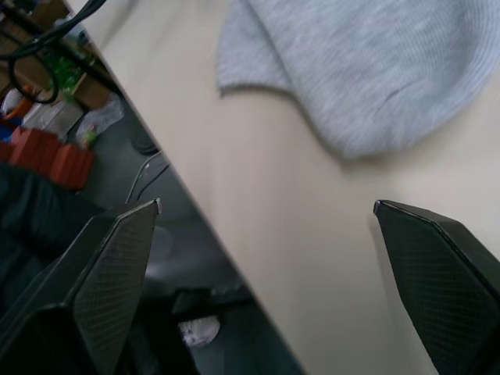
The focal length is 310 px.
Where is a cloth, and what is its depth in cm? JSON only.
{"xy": [379, 72], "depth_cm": 12.2}
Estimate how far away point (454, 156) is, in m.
0.102
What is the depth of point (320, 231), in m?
0.117
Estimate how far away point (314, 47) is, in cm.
14.6
